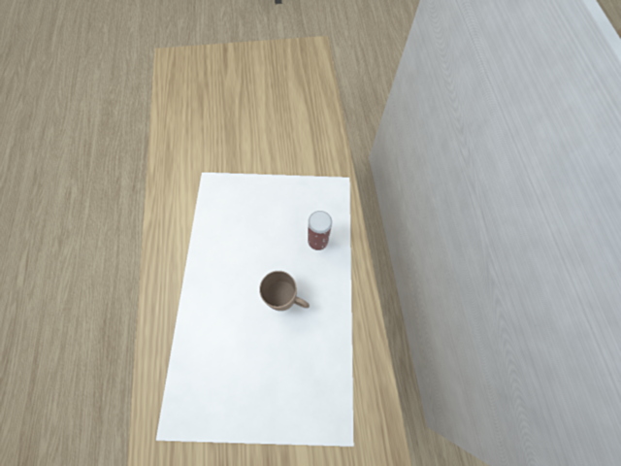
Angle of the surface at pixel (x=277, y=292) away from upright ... 90°
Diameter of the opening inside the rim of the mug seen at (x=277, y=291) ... 7 centimetres
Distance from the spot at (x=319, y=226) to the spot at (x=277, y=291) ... 20 centimetres
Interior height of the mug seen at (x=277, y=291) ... 9 centimetres
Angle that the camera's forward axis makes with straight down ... 20°
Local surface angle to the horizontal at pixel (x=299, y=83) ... 0°
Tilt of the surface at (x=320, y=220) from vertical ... 90°
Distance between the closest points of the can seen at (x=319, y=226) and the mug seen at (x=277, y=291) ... 10 centimetres
